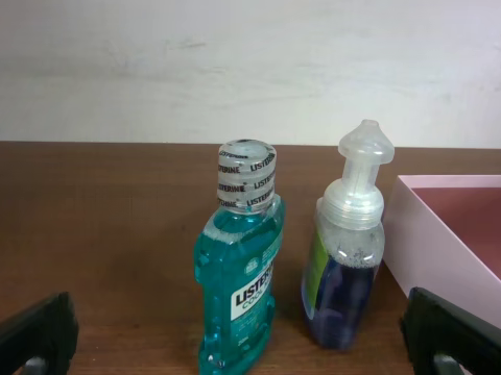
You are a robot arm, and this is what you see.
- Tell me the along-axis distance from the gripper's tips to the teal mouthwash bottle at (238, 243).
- About 0.079 m, forward only.
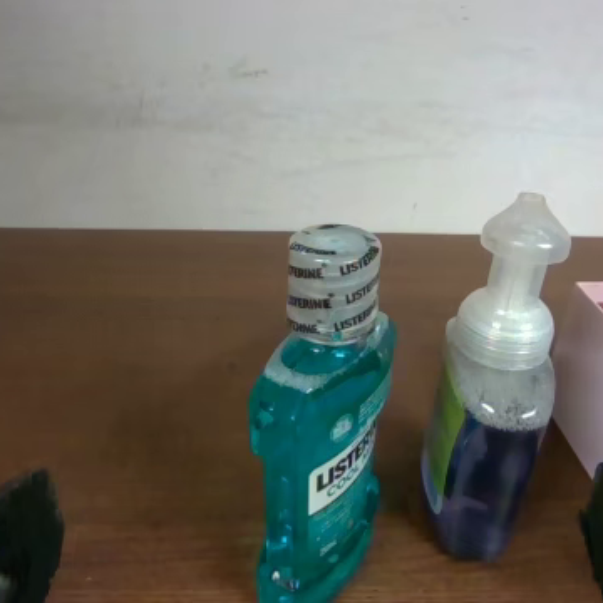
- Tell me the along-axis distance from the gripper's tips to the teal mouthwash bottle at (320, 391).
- About 0.079 m, forward only.
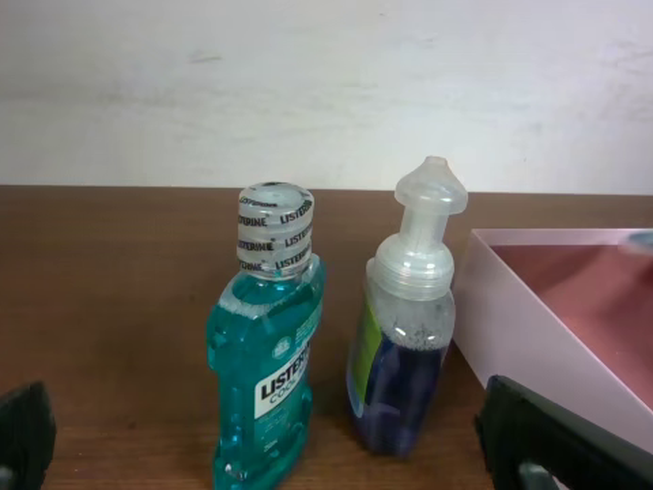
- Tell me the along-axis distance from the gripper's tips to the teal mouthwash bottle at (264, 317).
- About 0.079 m, forward only.
